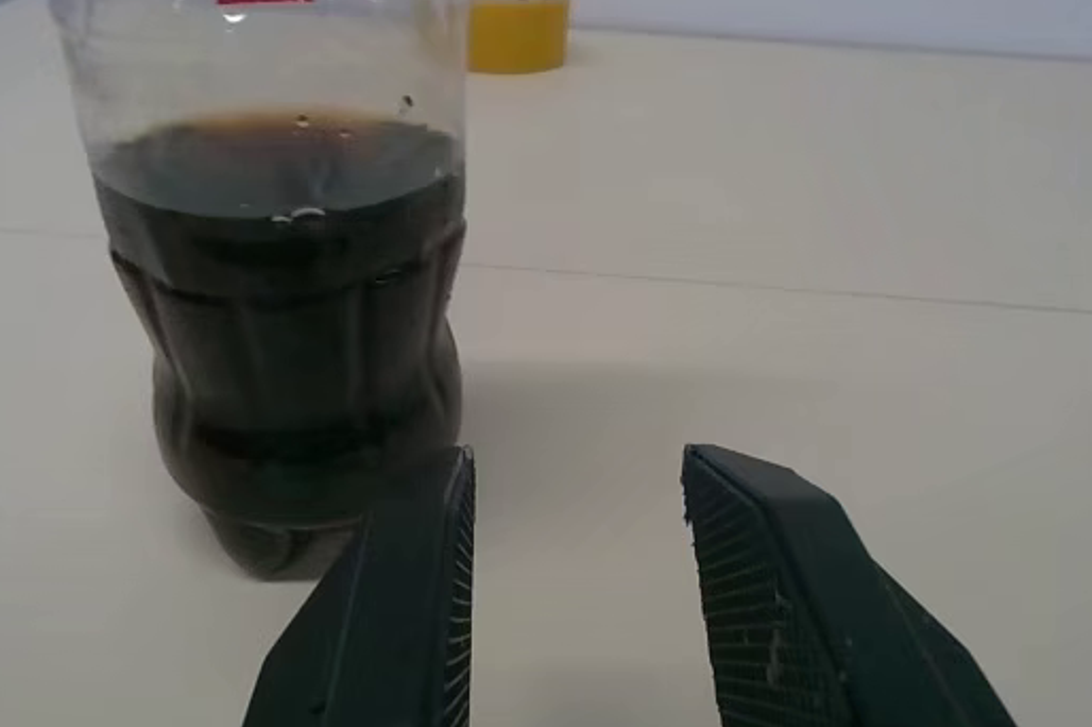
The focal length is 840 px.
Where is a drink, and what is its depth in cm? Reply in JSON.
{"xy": [287, 243], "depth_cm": 12.2}
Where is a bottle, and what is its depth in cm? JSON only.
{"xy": [264, 300], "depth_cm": 12.8}
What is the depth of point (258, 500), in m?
0.152
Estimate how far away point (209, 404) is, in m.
0.146
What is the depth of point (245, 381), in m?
0.140
